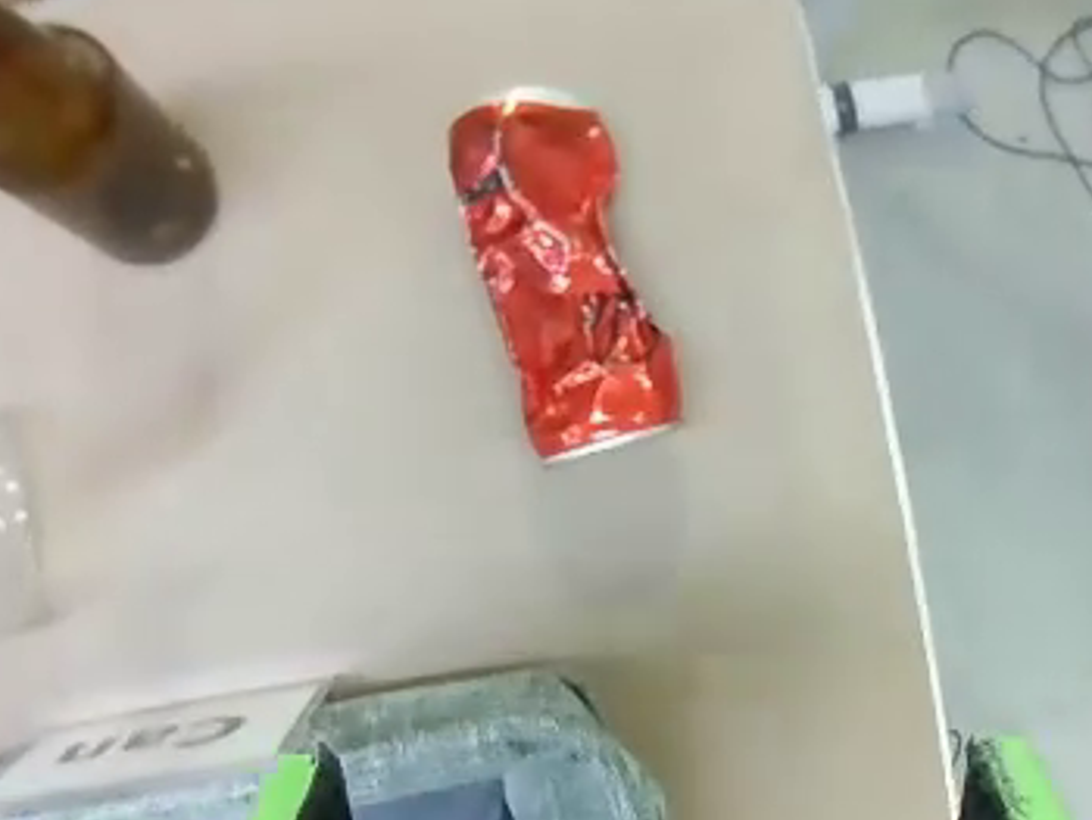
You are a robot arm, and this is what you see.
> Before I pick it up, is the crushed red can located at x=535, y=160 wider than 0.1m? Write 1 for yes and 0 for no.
0
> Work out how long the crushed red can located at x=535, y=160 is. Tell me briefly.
Roughly 0.122m.
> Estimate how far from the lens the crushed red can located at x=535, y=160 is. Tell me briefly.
The camera is 0.361m from the crushed red can located at x=535, y=160.
